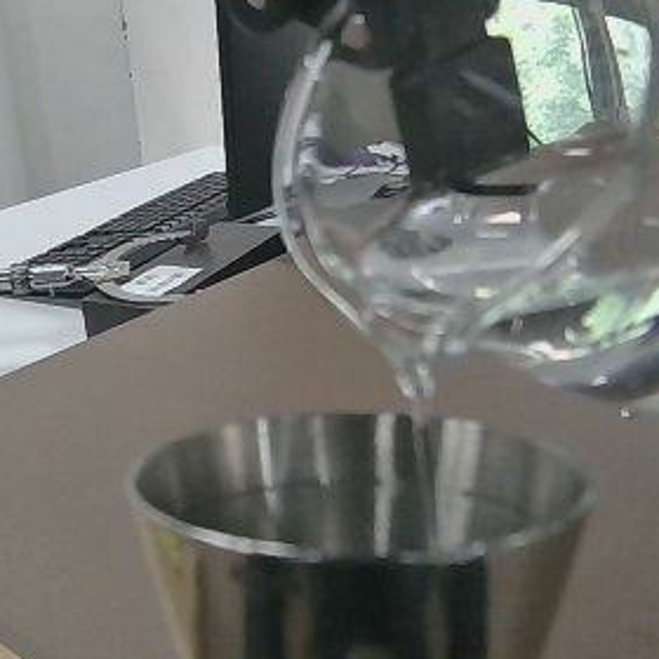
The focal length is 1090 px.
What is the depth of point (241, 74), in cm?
86.1
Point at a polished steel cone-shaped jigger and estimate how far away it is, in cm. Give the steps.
Pixel: (358, 589)
Endpoints: (172, 626), (547, 626)
Size in the image = 547 − 172 = 375 px
Actual size ≈ 3.5 cm
Depth = focal length × actual size ÷ size in the image = 1090 × 3.5 ÷ 375 = 10.2 cm
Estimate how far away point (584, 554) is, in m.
0.474
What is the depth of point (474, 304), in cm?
15.4
